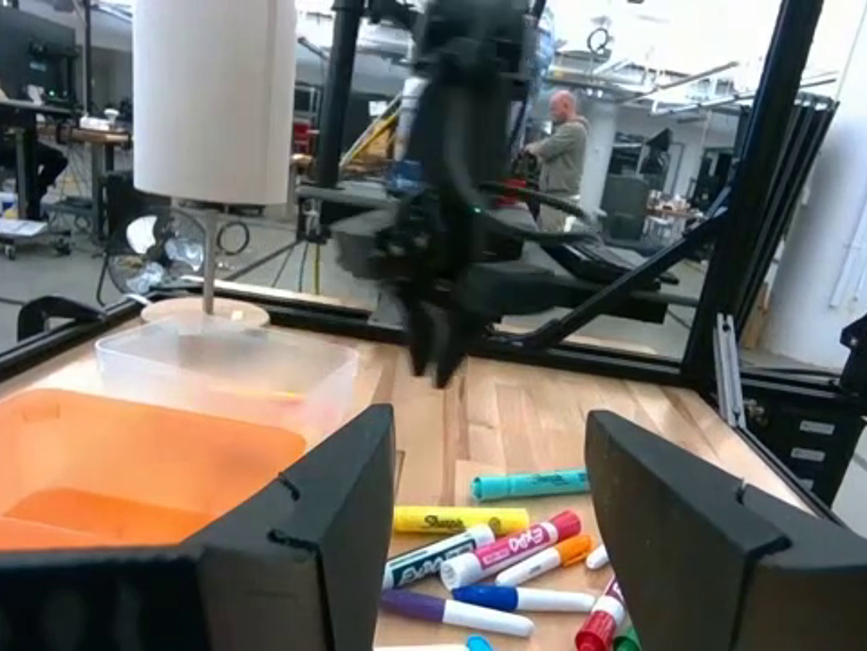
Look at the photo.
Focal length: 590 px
(1) Suppose the yellow marker at 416,518 is dragged straight away from the white-capped orange marker at 566,554. Which way does it move in the camera's view, left or right?
Solution: Left
(2) If you cut the photo in half but wanted to keep the part of the orange bin at 67,469, which half would you keep, right or left?
Solution: Left
(3) Someone sharing the camera's viewpoint is told to glance toward the orange bin at 67,469. With 12 o'clock straight ahead, should they glance nearer 3 o'clock or 9 o'clock?
Solution: 9 o'clock
